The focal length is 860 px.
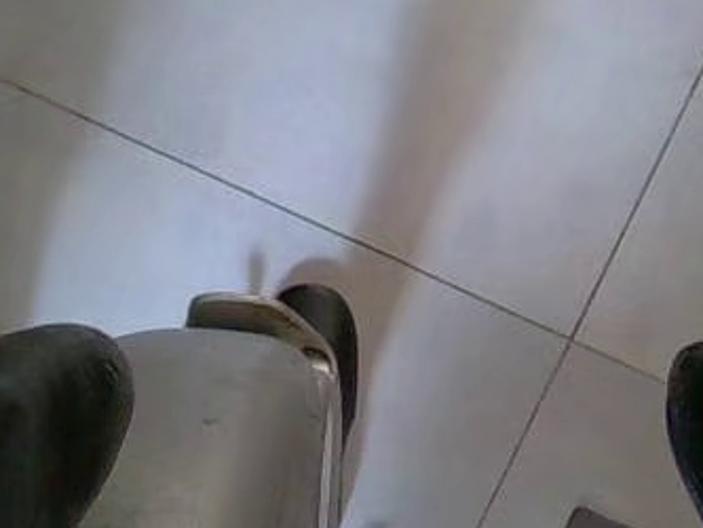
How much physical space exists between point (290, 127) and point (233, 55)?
0.210ft

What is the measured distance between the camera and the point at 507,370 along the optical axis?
62.3 centimetres

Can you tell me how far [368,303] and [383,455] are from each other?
4.63 inches

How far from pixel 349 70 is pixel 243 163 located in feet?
0.326

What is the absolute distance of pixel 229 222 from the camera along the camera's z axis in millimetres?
622

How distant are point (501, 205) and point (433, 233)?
52 millimetres

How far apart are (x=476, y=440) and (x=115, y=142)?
1.125 feet

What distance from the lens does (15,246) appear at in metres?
0.630

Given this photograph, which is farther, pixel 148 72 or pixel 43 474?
pixel 148 72

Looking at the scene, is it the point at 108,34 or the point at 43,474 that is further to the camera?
the point at 108,34

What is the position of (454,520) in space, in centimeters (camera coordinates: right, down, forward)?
(7.9, 19.5, 64.1)

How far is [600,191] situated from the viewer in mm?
607

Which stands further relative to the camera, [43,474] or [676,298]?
[676,298]

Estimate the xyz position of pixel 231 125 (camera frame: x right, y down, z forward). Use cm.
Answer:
(-8.6, -9.8, 61.5)

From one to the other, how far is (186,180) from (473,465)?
0.981 feet

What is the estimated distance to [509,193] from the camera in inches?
24.08

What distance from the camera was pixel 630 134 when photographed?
601 mm

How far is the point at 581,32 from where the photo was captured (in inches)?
23.44

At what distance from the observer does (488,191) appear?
2.008ft

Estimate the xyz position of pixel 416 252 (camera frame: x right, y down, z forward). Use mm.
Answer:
(47, -8, 620)

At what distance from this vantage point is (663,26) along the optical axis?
59.3 centimetres
